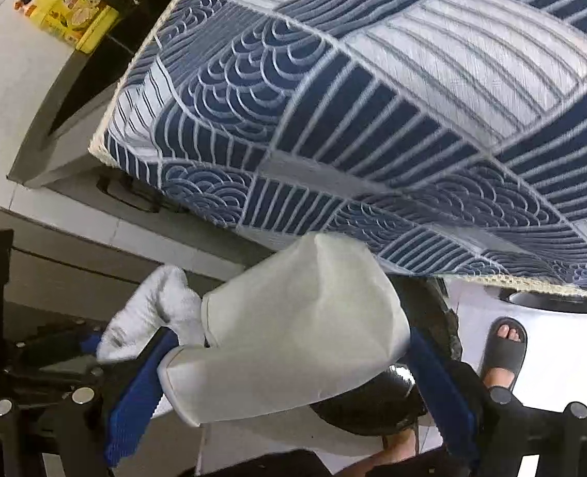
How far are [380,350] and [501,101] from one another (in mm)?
93

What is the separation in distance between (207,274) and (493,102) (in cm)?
103.5

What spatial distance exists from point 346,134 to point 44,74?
30.64 inches

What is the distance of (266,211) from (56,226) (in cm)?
61.8

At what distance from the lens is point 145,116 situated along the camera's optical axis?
0.594 ft

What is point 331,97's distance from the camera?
0.380 ft

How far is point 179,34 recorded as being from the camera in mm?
207

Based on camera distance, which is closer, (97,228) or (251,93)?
(251,93)

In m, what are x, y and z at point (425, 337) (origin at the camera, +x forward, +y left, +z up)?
(0.096, -0.044, -0.033)

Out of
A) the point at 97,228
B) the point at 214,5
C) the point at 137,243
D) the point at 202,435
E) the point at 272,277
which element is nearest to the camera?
the point at 272,277

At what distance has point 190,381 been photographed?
0.298 ft

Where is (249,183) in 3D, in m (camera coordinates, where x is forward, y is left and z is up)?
(0.246, 0.035, 0.043)

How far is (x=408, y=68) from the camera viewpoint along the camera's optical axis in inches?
3.74

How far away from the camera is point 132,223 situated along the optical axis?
77.7 centimetres

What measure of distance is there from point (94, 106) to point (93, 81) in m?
0.384

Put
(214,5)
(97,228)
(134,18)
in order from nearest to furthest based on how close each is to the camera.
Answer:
1. (214,5)
2. (134,18)
3. (97,228)

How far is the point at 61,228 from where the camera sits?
0.605m

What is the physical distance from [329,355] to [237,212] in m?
0.197

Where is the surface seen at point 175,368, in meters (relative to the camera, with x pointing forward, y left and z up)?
(0.089, 0.037, -0.041)

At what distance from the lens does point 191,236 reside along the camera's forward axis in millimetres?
952

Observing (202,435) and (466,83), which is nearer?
(466,83)

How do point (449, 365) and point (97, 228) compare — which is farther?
point (97, 228)

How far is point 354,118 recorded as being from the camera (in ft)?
0.393
